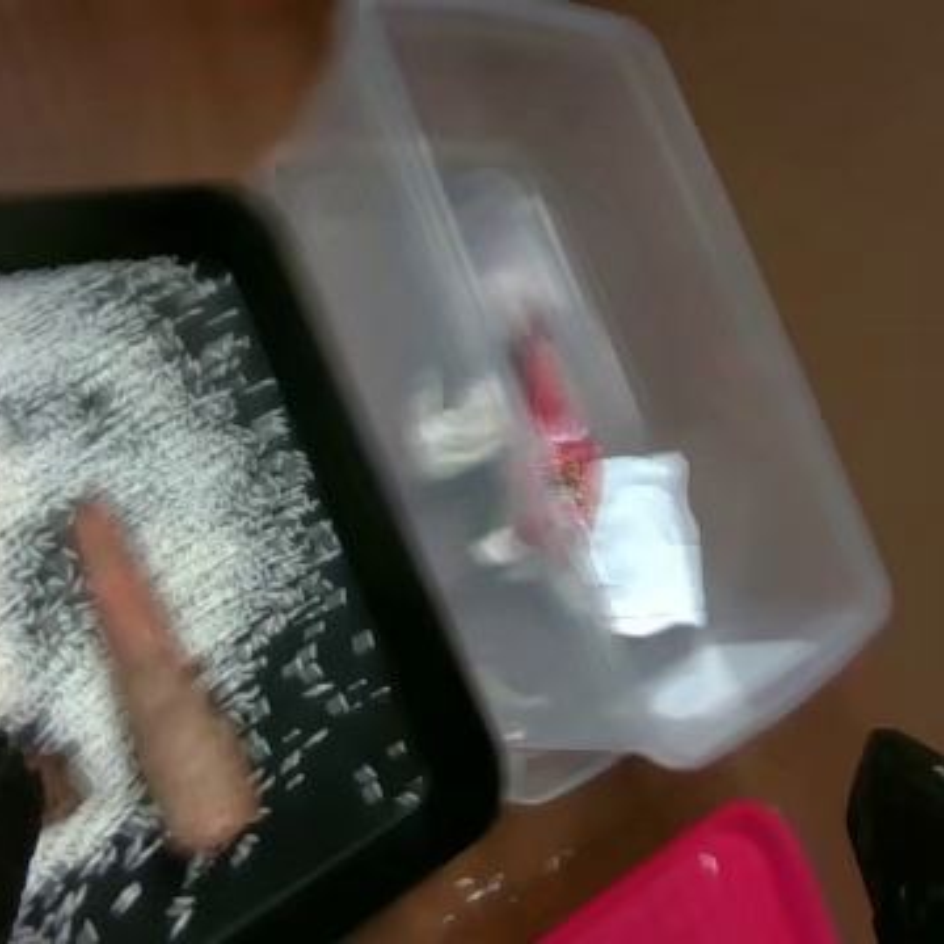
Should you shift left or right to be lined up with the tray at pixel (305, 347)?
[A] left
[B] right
[A]
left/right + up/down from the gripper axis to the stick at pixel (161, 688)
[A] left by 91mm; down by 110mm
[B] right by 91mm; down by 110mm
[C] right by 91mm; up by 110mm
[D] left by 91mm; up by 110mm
[A]
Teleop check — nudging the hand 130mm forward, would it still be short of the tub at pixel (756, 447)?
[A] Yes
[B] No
[A]
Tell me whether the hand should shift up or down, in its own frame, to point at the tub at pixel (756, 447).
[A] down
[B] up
[A]
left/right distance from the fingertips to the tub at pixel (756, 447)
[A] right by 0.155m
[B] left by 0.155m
[A]
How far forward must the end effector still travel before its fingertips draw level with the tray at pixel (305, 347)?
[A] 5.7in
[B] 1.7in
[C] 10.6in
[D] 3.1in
[C]
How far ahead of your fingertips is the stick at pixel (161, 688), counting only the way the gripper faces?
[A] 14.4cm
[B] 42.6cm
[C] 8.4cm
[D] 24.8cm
[A]
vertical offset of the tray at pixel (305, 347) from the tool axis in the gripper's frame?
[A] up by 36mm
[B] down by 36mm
[B]
